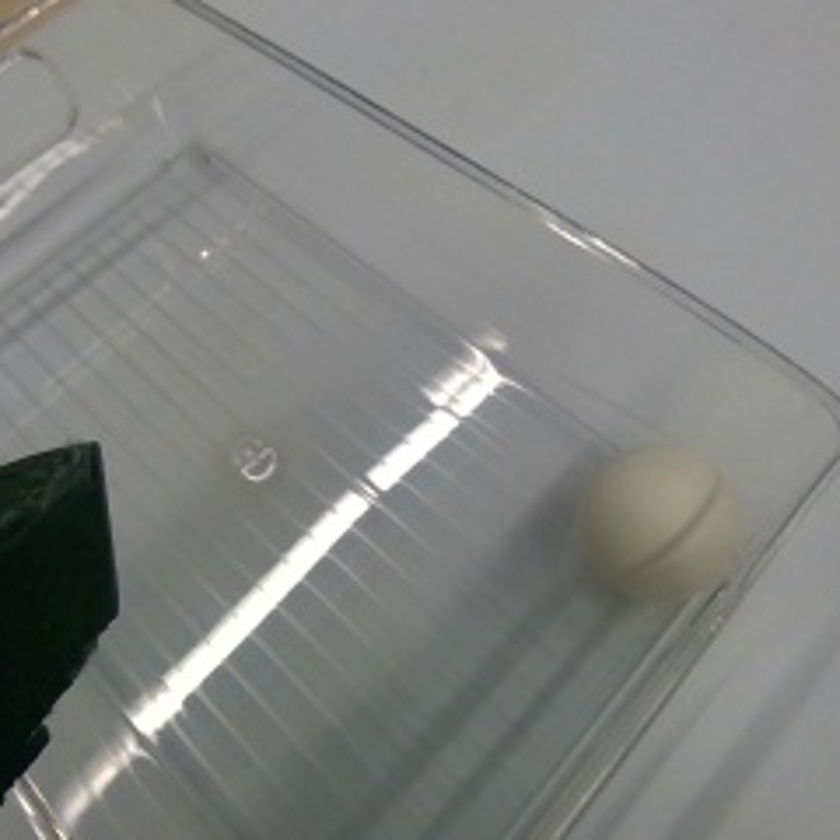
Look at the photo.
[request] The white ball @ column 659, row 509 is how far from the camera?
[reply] 181 mm, roughly.
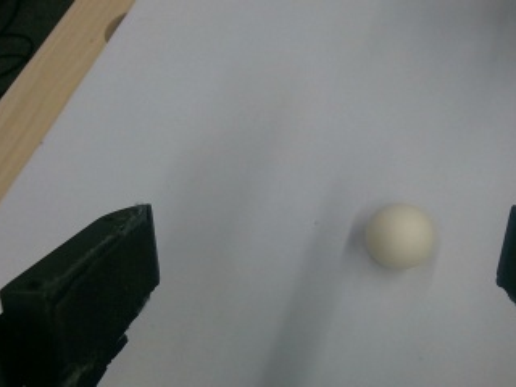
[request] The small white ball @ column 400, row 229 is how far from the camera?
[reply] 201 mm, roughly.
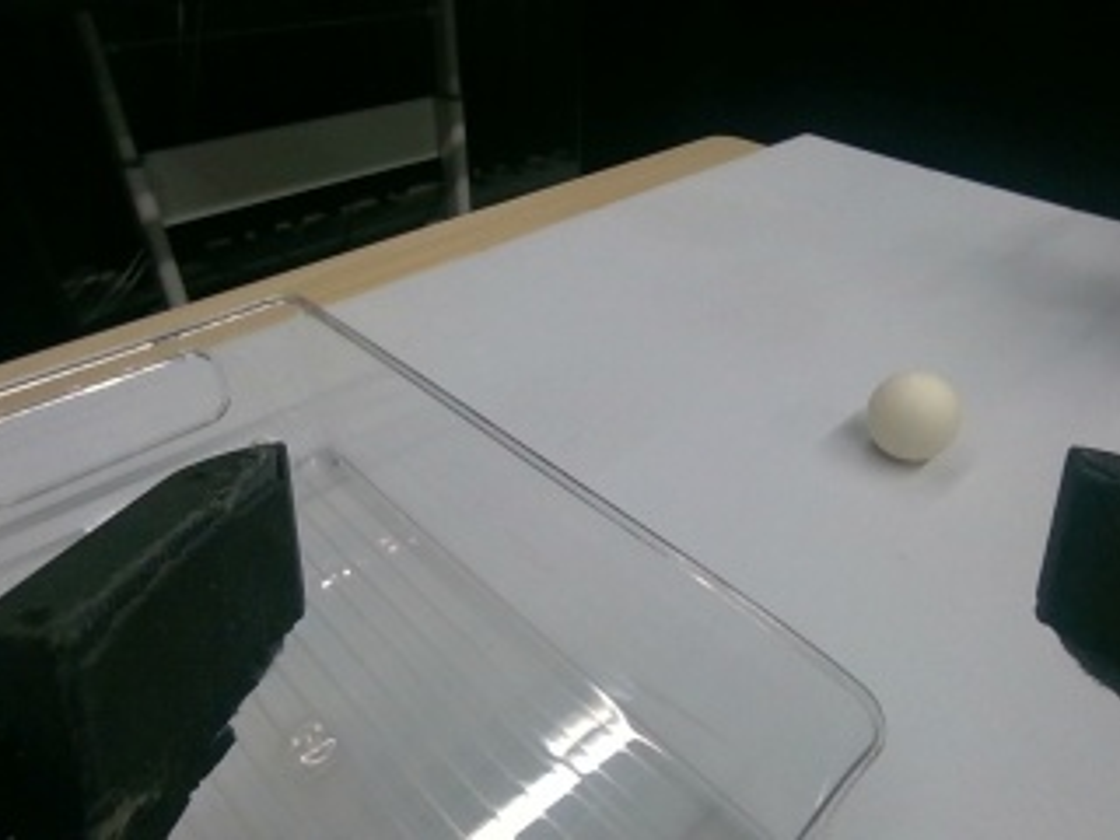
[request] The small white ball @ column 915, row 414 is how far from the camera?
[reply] 326 mm, roughly.
